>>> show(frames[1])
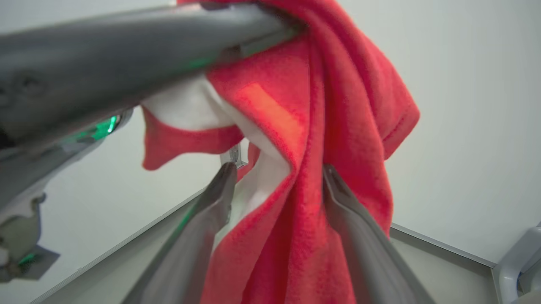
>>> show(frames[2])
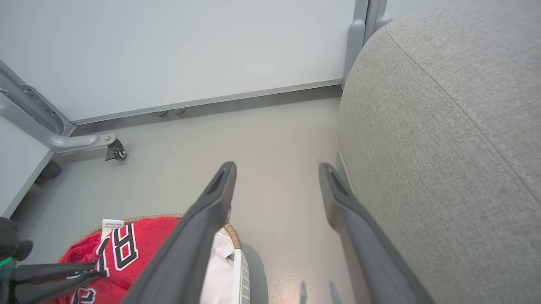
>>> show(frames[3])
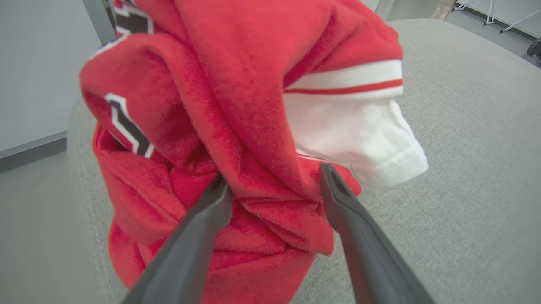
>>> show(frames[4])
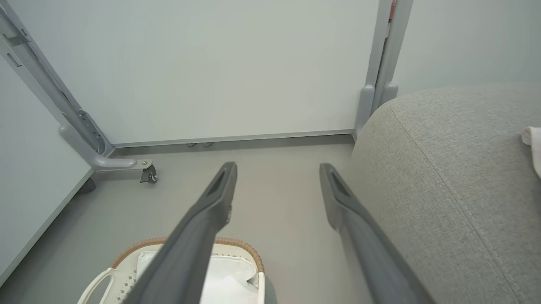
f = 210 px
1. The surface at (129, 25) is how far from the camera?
Depth: 52.6 cm.
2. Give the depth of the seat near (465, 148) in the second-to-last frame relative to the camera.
The depth is 24.8 cm.
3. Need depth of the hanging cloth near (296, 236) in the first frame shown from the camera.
9.5 cm from the camera.
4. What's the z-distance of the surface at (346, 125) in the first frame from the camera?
It's 10.0 cm away.
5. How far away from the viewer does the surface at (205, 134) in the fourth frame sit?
It's roughly 75.5 cm from the lens.
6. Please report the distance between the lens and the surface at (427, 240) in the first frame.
Looks like 61.2 cm.
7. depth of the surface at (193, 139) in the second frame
The camera is 66.0 cm from the surface at (193, 139) in the second frame.
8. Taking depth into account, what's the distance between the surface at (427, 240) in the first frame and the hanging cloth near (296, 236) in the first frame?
approx 72.9 cm
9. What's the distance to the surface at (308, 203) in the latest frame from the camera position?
Around 60.2 cm.
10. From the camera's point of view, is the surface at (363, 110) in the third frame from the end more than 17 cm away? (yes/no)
Yes.
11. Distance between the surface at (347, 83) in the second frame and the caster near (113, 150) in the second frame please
They're about 66.3 cm apart.
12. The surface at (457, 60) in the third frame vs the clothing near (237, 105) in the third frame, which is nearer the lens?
That's the clothing near (237, 105) in the third frame.
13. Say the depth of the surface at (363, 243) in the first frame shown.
Roughly 6.8 cm.
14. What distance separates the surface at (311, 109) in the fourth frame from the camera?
The camera is 67.0 cm from the surface at (311, 109) in the fourth frame.
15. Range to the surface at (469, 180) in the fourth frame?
I'd estimate 21.4 cm.
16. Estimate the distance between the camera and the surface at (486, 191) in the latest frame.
Around 19.9 cm.
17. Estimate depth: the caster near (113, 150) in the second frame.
I'd estimate 61.1 cm.
